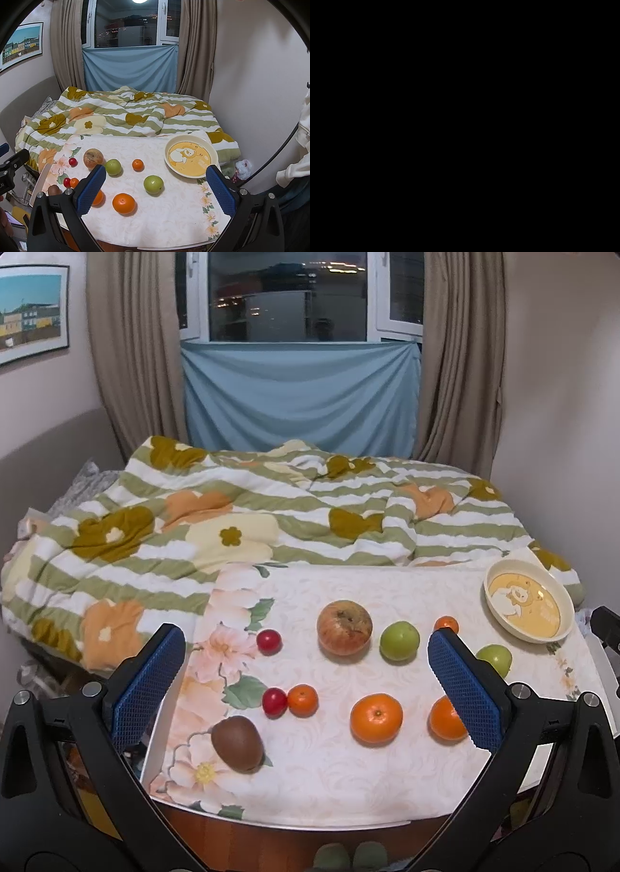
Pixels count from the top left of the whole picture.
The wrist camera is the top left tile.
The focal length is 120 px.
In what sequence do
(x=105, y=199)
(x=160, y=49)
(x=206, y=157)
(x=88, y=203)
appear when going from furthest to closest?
(x=160, y=49) → (x=206, y=157) → (x=105, y=199) → (x=88, y=203)

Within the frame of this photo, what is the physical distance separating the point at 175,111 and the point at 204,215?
2.847 feet

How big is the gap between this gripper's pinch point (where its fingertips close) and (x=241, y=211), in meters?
0.099

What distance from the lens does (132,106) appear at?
3.686 feet

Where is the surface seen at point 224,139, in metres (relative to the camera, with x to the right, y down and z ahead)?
(0.407, 0.043, 0.621)

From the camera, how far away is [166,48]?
1235 millimetres

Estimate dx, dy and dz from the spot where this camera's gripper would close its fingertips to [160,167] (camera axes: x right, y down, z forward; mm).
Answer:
(16, 81, 258)

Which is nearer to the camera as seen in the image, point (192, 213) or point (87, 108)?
point (192, 213)

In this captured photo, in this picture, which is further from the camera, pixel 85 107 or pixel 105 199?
pixel 85 107

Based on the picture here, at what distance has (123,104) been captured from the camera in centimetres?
112.1

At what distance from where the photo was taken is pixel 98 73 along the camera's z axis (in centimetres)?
138.7

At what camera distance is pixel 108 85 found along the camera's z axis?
1518mm

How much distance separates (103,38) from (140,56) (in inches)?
24.25

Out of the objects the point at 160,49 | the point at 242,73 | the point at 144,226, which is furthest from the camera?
the point at 160,49

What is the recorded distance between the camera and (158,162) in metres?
0.405

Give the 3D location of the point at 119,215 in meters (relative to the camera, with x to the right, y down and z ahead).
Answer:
(-0.097, 0.222, 0.252)

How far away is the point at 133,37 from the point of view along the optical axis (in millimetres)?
1150

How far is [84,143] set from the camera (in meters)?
0.454

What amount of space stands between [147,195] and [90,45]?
181.4 cm

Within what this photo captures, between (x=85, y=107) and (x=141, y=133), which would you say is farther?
(x=85, y=107)

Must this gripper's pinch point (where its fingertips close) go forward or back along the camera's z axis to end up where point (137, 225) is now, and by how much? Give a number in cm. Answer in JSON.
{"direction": "forward", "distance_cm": 10.6}

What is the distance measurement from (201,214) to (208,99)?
143.0 centimetres

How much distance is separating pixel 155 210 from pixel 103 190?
16.5 cm

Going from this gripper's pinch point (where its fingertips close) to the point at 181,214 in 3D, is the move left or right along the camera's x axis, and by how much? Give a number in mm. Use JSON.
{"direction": "right", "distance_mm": 68}

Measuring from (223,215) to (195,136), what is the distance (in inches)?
12.54

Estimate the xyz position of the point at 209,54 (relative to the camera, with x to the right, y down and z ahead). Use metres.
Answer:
(0.654, -0.951, 1.109)

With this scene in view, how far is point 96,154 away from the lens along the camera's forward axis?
0.349 m
